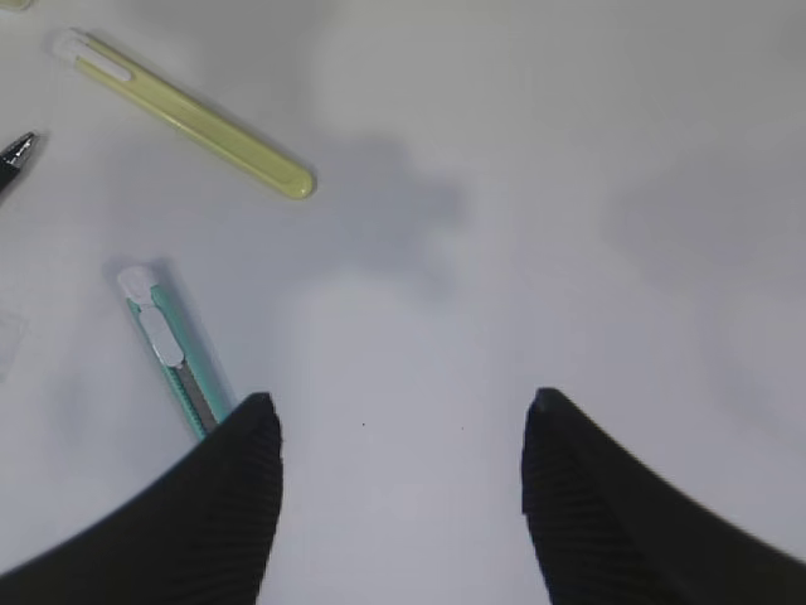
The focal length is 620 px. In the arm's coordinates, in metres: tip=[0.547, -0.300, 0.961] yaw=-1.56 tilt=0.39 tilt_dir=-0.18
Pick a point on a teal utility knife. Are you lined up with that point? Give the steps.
Teal utility knife: at (158, 318)
Going straight down, the gripper lands at: (364, 315)
Offset right in the picture ≈ -0.091 m
Offset up in the picture ≈ 0.001 m
Picture right, in the arm's axes = (cos(yaw), sin(yaw)) = (cos(-1.56), sin(-1.56)) = (0.011, -1.000)
Picture up, in the arm's axes = (-sin(yaw), cos(yaw)) = (1.000, 0.011)
Move = offset right · picture right + offset up · picture up = -0.091 · (0.011, -1.000) + 0.001 · (1.000, 0.011) = (0.000, 0.091) m
New position = tip + move = (0.547, -0.300) + (0.000, 0.091) = (0.547, -0.209) m
Distance to move = √(0.000² + 0.091²) = 0.091 m
Lined up (within 0.02 m)? 0.091 ≥ 0.02, so no
